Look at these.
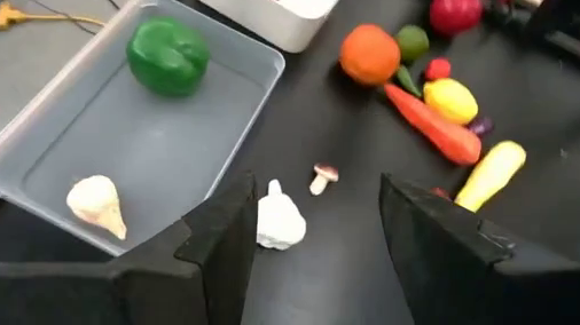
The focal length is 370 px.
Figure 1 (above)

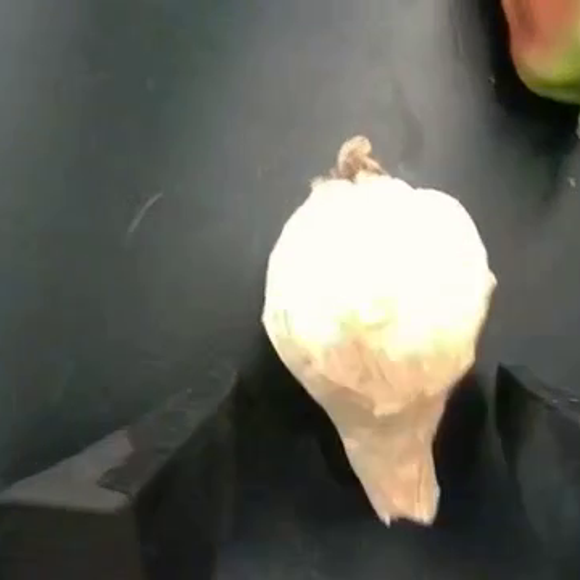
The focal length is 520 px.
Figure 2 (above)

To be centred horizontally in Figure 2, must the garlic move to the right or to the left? left
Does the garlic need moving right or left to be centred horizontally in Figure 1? right
